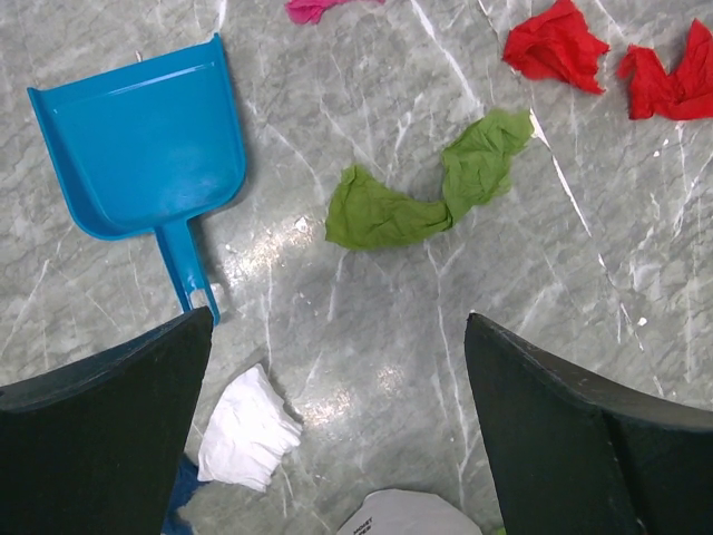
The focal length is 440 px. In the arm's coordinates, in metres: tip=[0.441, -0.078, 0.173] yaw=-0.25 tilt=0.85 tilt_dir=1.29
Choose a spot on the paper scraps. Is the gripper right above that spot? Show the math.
Paper scraps: pixel (668, 78)
Where the gripper would land: (339, 288)
Gap right in the picture ≈ 0.224 m
Gap up in the picture ≈ 0.147 m
Picture right, in the arm's axes = (cos(yaw), sin(yaw)) = (cos(-0.25), sin(-0.25)) = (0.969, -0.247)
Picture up, in the arm's axes = (-sin(yaw), cos(yaw)) = (0.247, 0.969)
Move = gap right × picture right + gap up × picture up = 0.224 × (0.969, -0.247) + 0.147 × (0.247, 0.969) = (0.253, 0.087) m
Target = tip + move = (0.441, -0.078) + (0.253, 0.087) = (0.694, 0.009) m
Length of the move = √(0.253² + 0.087²) = 0.268 m
Lined up (within 0.02 m)? 0.268 ≥ 0.02, so no
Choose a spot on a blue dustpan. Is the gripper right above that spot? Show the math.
Blue dustpan: pixel (145, 139)
Where the gripper would land: (339, 288)
Gap right in the picture ≈ -0.130 m
Gap up in the picture ≈ 0.099 m
Picture right, in the arm's axes = (cos(yaw), sin(yaw)) = (cos(-0.25), sin(-0.25)) = (0.969, -0.247)
Picture up, in the arm's axes = (-sin(yaw), cos(yaw)) = (0.247, 0.969)
Move = gap right × picture right + gap up × picture up = -0.130 × (0.969, -0.247) + 0.099 × (0.247, 0.969) = (-0.102, 0.128) m
Target = tip + move = (0.441, -0.078) + (-0.102, 0.128) = (0.339, 0.050) m
Length of the move = √((-0.102)² + 0.128²) = 0.164 m
Lined up (within 0.02 m)? 0.164 ≥ 0.02, so no
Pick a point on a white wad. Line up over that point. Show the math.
White wad: pixel (251, 429)
Where the gripper would land: (339, 288)
Gap right in the picture ≈ -0.059 m
Gap up in the picture ≈ -0.097 m
Picture right, in the arm's axes = (cos(yaw), sin(yaw)) = (cos(-0.25), sin(-0.25)) = (0.969, -0.247)
Picture up, in the arm's axes = (-sin(yaw), cos(yaw)) = (0.247, 0.969)
Move = gap right × picture right + gap up × picture up = -0.059 × (0.969, -0.247) + (-0.097) × (0.247, 0.969) = (-0.081, -0.079) m
Target = tip + move = (0.441, -0.078) + (-0.081, -0.079) = (0.360, -0.157) m
Length of the move = √((-0.081)² + (-0.079)²) = 0.113 m
Lined up before the move (within 0.02 m)? 0.113 ≥ 0.02, so no
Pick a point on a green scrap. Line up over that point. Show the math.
Green scrap: pixel (464, 176)
Where the gripper would land: (339, 288)
Gap right in the picture ≈ 0.083 m
Gap up in the picture ≈ 0.077 m
Picture right, in the arm's axes = (cos(yaw), sin(yaw)) = (cos(-0.25), sin(-0.25)) = (0.969, -0.247)
Picture up, in the arm's axes = (-sin(yaw), cos(yaw)) = (0.247, 0.969)
Move = gap right × picture right + gap up × picture up = 0.083 × (0.969, -0.247) + 0.077 × (0.247, 0.969) = (0.099, 0.054) m
Target = tip + move = (0.441, -0.078) + (0.099, 0.054) = (0.540, -0.024) m
Length of the move = √(0.099² + 0.054²) = 0.113 m
Lined up before the move (within 0.02 m)? 0.113 ≥ 0.02, so no
